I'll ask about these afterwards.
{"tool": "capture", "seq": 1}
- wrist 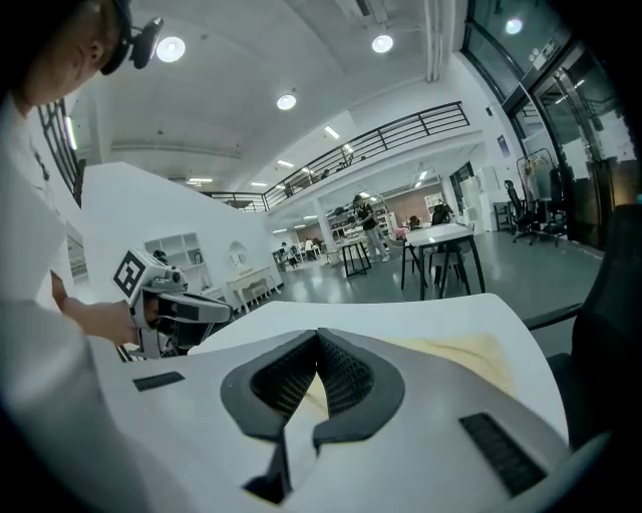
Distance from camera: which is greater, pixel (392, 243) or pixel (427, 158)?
Pixel (427, 158)
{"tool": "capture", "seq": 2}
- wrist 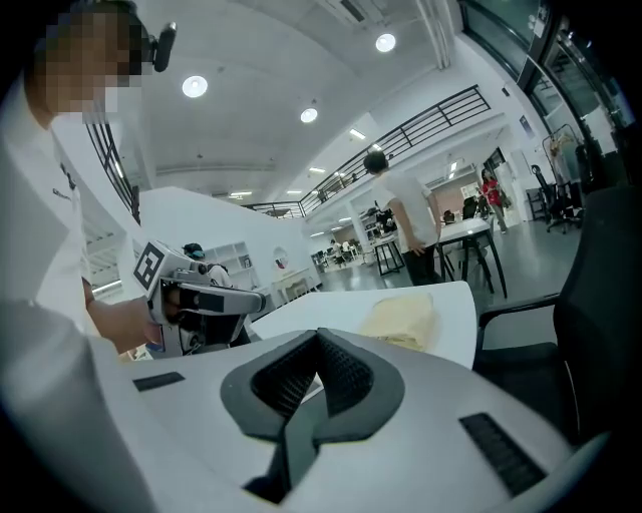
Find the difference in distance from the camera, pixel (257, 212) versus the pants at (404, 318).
352 centimetres
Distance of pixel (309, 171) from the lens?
825 centimetres
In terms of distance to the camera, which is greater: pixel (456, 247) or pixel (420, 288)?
Pixel (456, 247)
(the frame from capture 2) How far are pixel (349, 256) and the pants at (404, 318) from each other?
694 centimetres
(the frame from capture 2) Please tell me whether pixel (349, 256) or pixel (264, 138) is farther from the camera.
Pixel (349, 256)
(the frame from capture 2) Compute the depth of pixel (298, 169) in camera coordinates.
730 centimetres
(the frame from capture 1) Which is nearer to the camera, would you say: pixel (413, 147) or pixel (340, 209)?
Pixel (413, 147)
